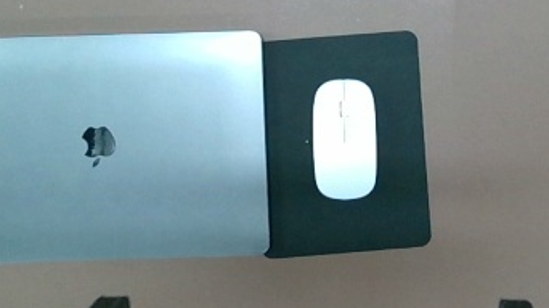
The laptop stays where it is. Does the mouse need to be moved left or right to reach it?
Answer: left
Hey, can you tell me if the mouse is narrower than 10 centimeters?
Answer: Yes
